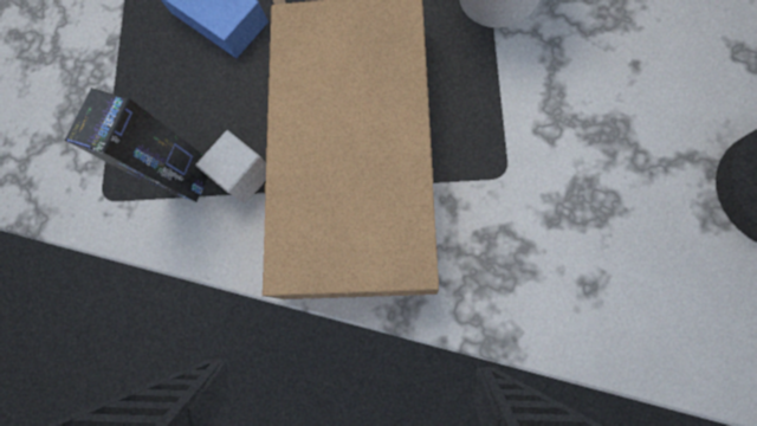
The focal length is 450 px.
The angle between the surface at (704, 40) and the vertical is 90°.
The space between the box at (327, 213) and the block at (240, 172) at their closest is 0.01 m.
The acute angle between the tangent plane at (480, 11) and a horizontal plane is 80°.
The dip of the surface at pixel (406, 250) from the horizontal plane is 0°.
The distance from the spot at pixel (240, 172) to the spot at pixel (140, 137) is 0.07 m.
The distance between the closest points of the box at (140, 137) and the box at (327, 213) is 0.06 m.
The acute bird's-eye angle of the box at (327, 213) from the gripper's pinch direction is 87°.
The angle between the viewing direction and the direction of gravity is 15°.
